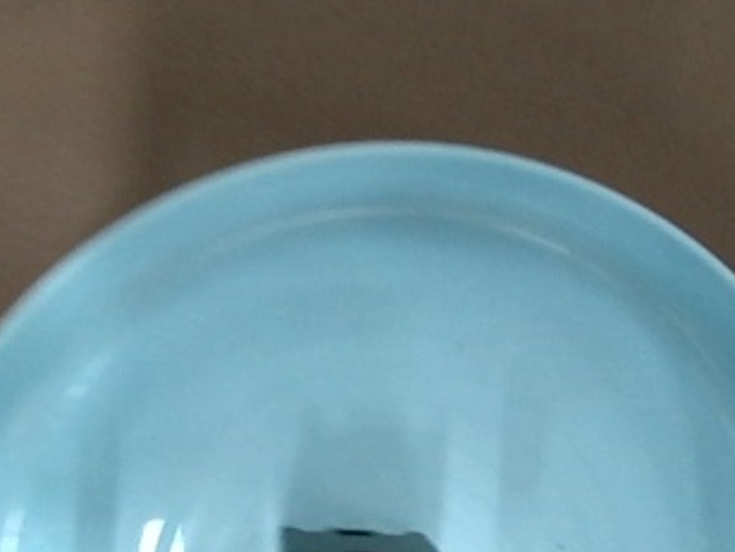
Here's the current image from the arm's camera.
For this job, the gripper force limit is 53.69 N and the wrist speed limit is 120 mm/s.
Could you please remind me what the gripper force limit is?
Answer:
The gripper force limit is 53.69 N.
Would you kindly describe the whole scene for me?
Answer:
A round, glossy light blue dish with a raised rim rests on a plain brown surface, with its lower part cut off by the frame. A dark shape with an uneven top edge is visible at the bottom centre. The image is slightly blurry, and the dish looks empty in the part that can be seen.
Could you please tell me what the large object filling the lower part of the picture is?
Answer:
It is a round, light blue plate.
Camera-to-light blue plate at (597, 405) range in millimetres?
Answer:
184
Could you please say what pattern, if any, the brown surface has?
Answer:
Plain, with no clear pattern
